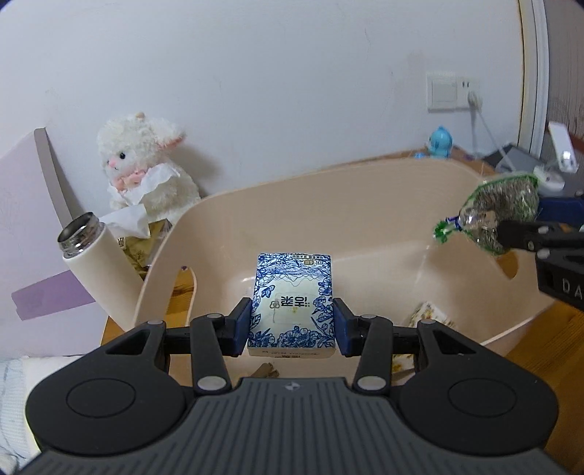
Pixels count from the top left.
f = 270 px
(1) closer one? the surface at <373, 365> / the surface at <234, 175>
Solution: the surface at <373, 365>
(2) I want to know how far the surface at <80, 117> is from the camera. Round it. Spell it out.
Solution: thirty-six centimetres
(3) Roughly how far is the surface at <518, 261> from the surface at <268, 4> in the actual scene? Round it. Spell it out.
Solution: forty-nine centimetres
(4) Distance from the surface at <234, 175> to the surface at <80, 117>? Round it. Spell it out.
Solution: thirty-four centimetres
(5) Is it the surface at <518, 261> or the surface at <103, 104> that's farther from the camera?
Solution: the surface at <103, 104>
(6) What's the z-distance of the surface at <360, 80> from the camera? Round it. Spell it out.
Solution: forty-four centimetres
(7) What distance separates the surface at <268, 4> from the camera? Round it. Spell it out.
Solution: thirty-three centimetres
